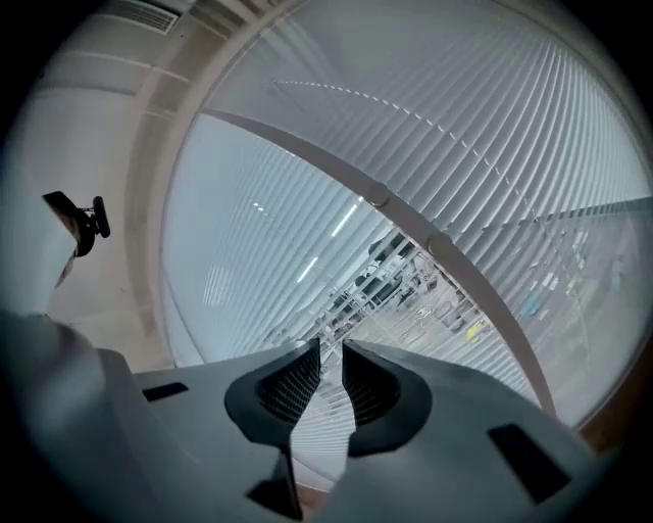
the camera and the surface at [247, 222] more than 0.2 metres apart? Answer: yes
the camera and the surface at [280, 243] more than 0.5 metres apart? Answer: no
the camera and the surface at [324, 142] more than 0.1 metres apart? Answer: yes
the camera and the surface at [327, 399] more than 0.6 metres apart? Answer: no
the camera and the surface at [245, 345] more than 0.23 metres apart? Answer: yes
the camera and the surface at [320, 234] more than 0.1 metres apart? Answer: yes
